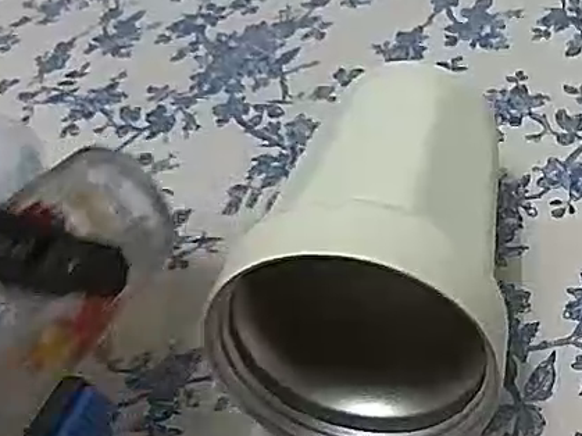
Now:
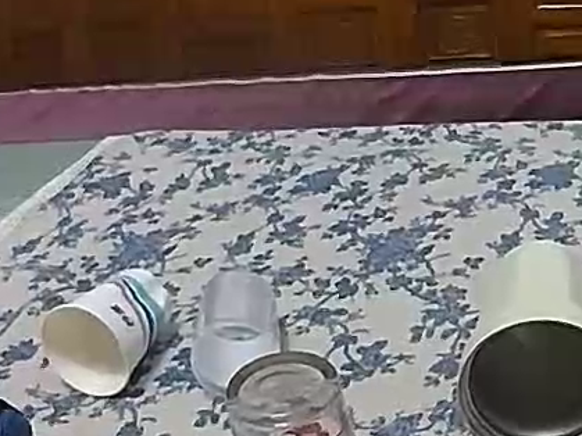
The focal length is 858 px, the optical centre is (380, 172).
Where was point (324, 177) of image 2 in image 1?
out of view
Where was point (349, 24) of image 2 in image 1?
out of view
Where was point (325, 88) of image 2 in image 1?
out of view
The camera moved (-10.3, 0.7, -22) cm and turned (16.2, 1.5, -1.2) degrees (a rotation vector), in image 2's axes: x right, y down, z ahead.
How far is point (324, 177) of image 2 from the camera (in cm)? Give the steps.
Same point in image 1: out of view, so can't triangulate
Estimated depth ≈ 86.4 cm
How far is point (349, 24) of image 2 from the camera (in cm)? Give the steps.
Same point in image 1: out of view, so can't triangulate
Estimated depth ≈ 163.5 cm
